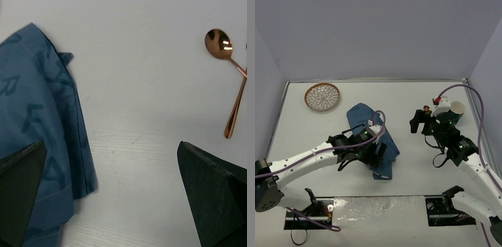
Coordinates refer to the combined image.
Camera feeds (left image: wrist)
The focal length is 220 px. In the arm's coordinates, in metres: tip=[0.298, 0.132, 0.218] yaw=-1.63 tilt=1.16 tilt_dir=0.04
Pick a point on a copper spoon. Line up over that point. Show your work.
Copper spoon: at (219, 41)
Going straight down, the gripper lands at: (143, 167)
Gap right in the image ≈ 0.137 m
Gap up in the image ≈ 0.198 m
Image right, in the arm's axes = (cos(yaw), sin(yaw)) = (cos(-1.63), sin(-1.63)) = (-0.059, -0.998)
Image up, in the arm's axes = (-sin(yaw), cos(yaw)) = (0.998, -0.059)
Move = gap right × image right + gap up × image up = 0.137 × (-0.059, -0.998) + 0.198 × (0.998, -0.059) = (0.190, -0.148) m
New position = tip + move = (0.298, 0.132) + (0.190, -0.148) = (0.488, -0.016) m
Distance to move = √(0.190² + (-0.148)²) = 0.241 m
Lined up before the move (within 0.02 m)? 0.241 ≥ 0.02, so no
